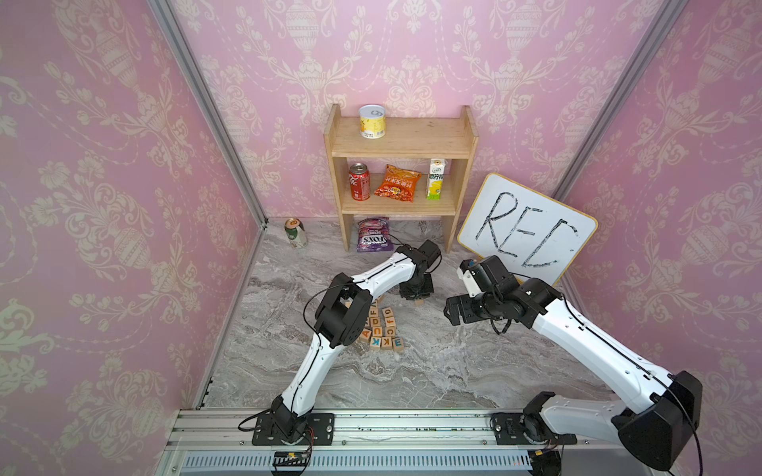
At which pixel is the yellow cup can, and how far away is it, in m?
(372, 117), 0.802 m
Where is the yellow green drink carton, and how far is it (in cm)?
(437, 167), 89.6 cm
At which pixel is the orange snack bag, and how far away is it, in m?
(399, 183), 0.986 m
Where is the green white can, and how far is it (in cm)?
(295, 231), 106.3 cm
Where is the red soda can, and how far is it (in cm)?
(359, 175), 91.1 cm
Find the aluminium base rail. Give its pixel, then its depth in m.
(503, 437), 0.738 m
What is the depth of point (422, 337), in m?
0.915
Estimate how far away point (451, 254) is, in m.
1.114
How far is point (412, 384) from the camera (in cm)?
82.7
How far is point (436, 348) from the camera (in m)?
0.890
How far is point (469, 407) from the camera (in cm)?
79.1
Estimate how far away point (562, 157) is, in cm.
103.9
